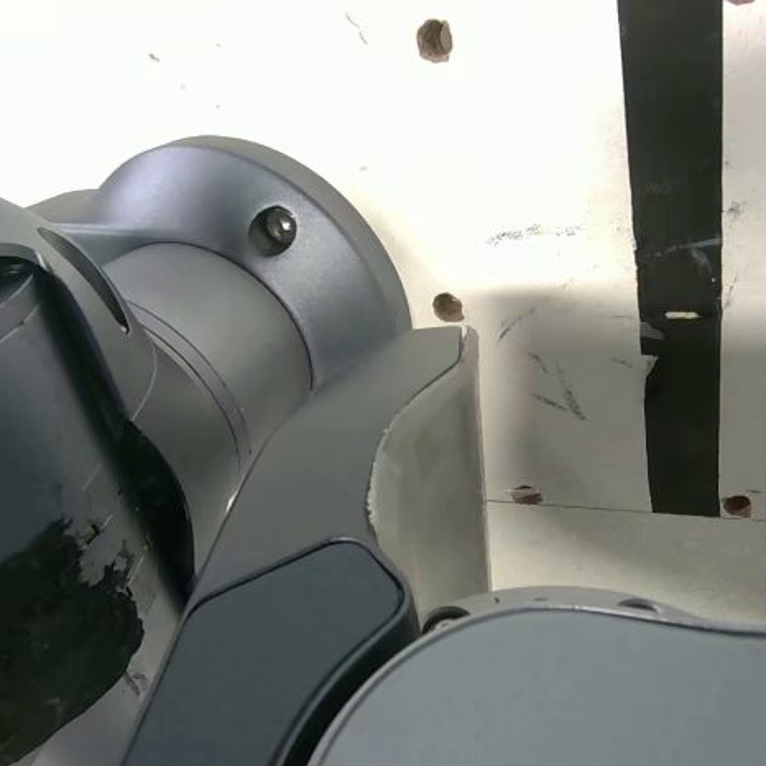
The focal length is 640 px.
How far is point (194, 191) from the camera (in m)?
0.168
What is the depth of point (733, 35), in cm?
12.8
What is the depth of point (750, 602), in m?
0.213
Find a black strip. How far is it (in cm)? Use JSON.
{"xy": [669, 36], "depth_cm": 13.1}
